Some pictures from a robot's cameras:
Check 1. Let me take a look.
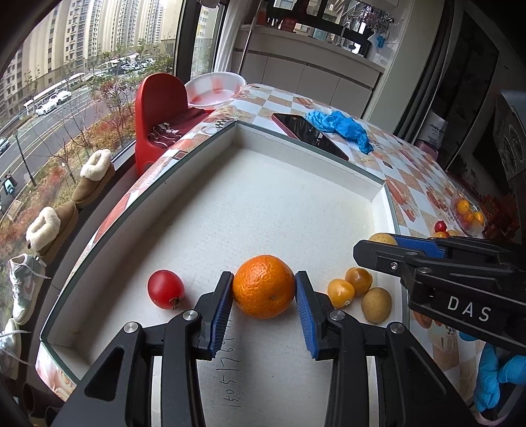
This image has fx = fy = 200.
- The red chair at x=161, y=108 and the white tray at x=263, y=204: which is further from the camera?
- the red chair
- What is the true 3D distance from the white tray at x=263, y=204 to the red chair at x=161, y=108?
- ~81.3 cm
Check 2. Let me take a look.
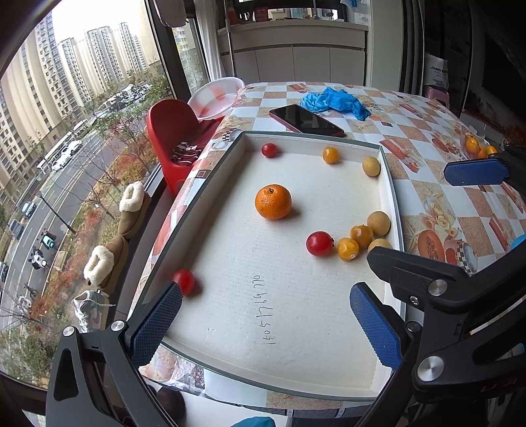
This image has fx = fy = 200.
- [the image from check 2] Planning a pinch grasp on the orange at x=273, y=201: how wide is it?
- ~3.8 cm
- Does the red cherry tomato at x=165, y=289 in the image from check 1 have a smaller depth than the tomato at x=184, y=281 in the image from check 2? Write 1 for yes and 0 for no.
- 1
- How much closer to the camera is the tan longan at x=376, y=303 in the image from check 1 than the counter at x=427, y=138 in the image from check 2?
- 17.9 cm
